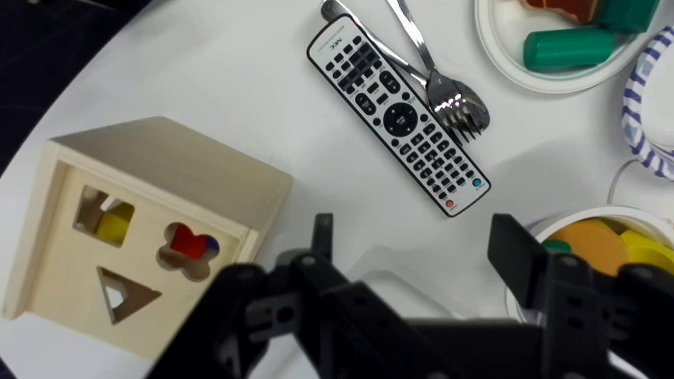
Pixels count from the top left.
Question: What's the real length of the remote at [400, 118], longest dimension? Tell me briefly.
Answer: I'd guess 216 mm.

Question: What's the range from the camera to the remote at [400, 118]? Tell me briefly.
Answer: Its depth is about 345 mm.

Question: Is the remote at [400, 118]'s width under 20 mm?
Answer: no

